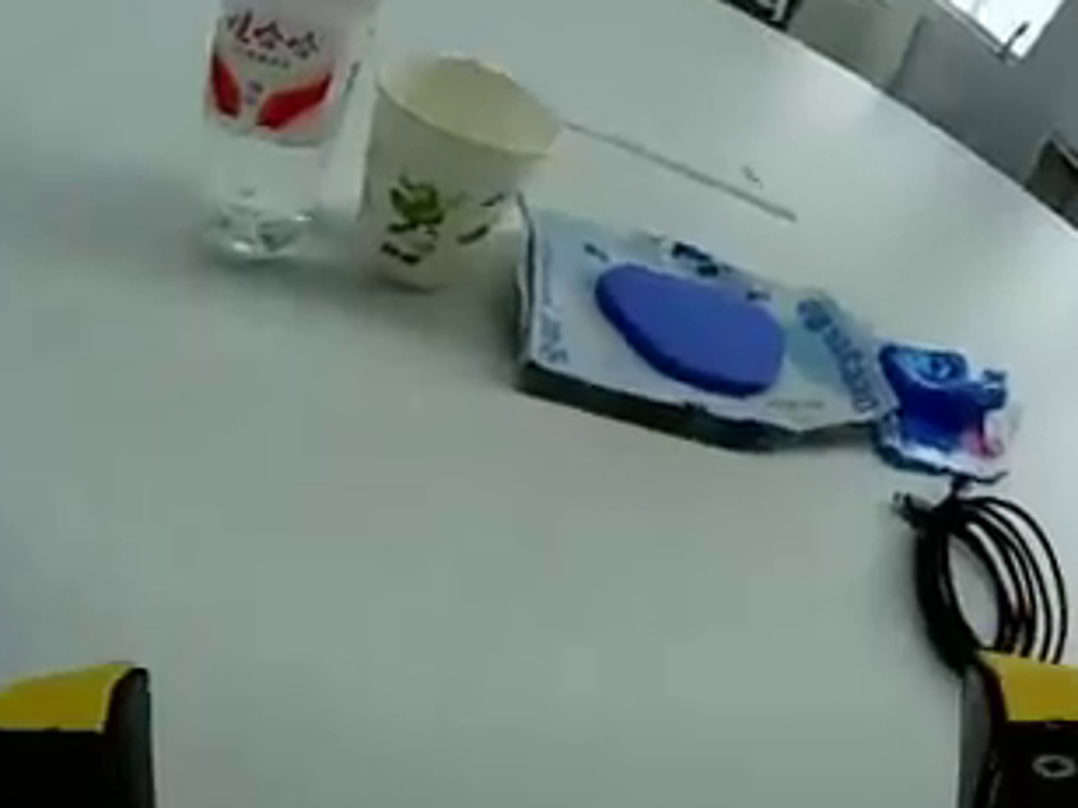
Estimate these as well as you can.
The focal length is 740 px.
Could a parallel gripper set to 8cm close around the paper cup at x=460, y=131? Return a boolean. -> True
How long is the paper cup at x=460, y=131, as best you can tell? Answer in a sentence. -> From one end to the other, the paper cup at x=460, y=131 is roughly 9.4cm.
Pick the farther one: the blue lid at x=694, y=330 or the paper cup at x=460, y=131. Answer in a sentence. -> As for the blue lid at x=694, y=330 and the paper cup at x=460, y=131, the farther away is the blue lid.
